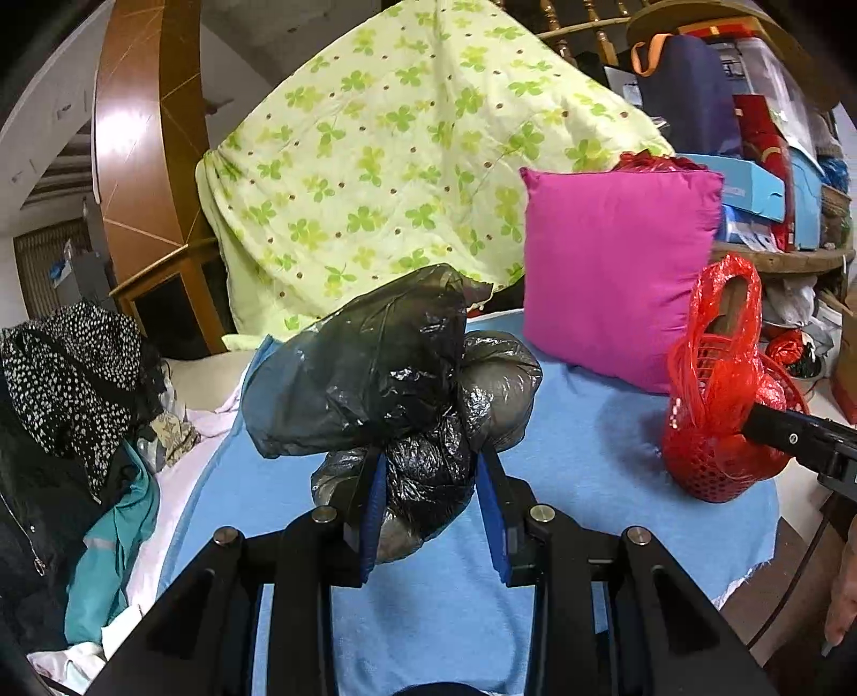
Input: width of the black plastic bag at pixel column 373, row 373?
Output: approximately 47 millimetres
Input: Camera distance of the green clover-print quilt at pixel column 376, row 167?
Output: approximately 948 millimetres
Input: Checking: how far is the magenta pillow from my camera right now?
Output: approximately 414 millimetres
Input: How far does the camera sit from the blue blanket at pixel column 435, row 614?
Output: approximately 271 millimetres
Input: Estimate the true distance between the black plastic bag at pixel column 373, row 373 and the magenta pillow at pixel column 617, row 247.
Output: approximately 475 millimetres
